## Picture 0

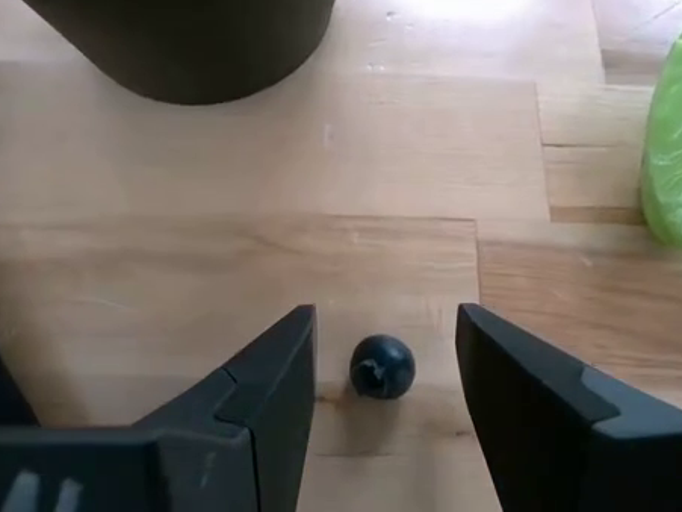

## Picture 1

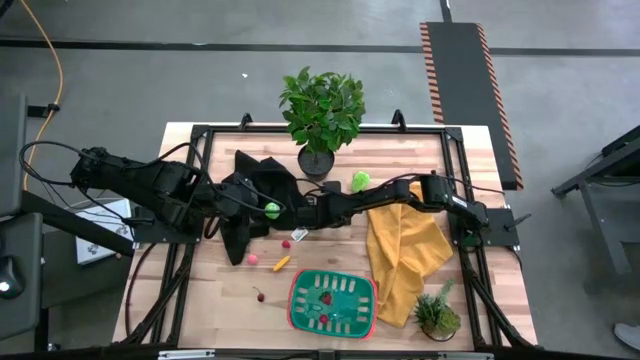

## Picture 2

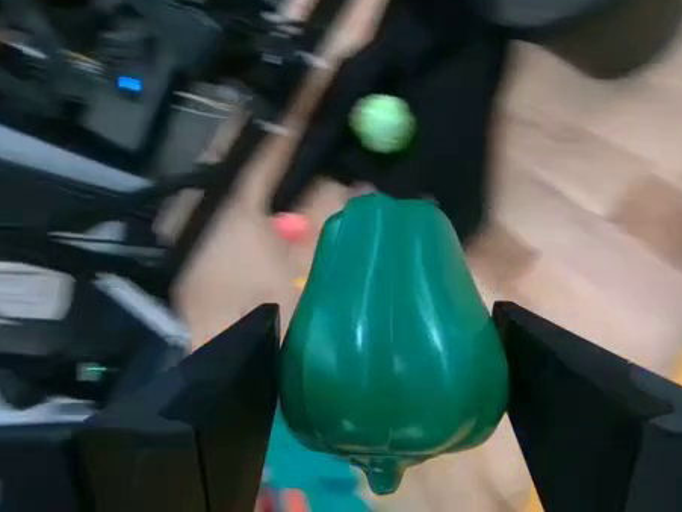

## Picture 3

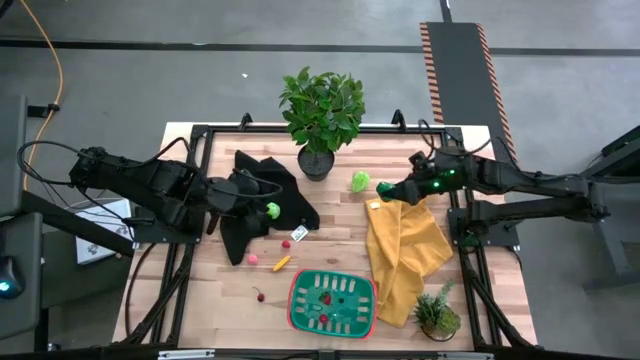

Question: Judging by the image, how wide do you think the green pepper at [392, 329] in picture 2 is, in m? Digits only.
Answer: 0.042

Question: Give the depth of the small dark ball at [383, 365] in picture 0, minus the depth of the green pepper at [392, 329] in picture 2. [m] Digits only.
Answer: 0.026

